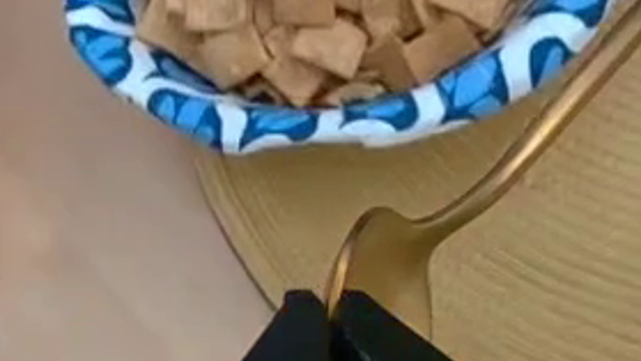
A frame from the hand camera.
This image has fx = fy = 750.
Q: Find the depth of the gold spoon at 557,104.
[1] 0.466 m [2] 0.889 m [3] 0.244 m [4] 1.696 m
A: [3] 0.244 m
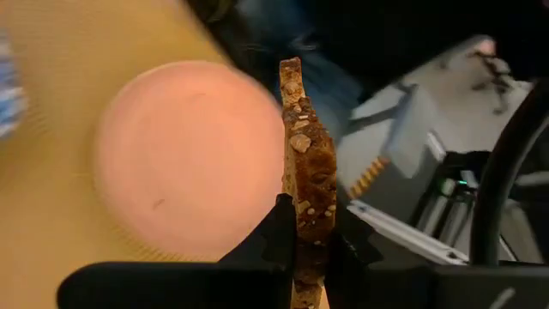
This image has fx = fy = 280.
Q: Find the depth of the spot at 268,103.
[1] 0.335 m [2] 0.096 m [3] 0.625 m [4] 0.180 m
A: [1] 0.335 m
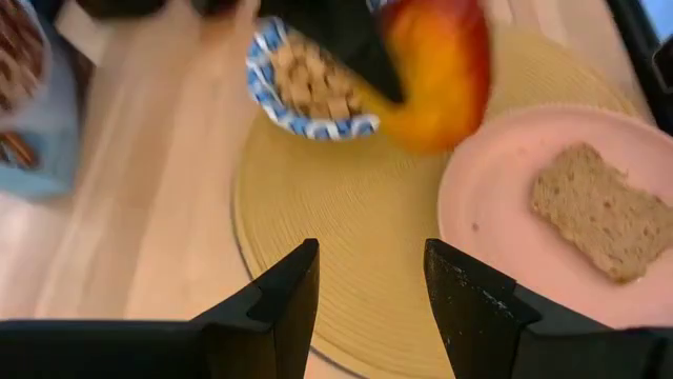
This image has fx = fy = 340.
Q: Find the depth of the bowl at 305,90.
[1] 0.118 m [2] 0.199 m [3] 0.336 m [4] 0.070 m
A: [3] 0.336 m
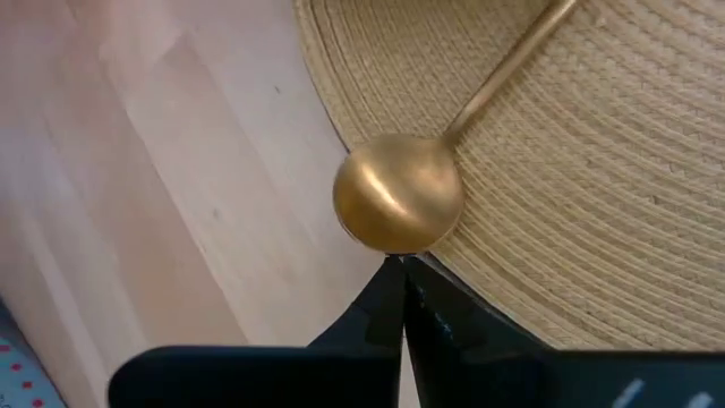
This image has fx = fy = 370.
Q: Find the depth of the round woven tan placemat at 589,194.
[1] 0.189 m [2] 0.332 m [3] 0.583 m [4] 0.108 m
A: [4] 0.108 m
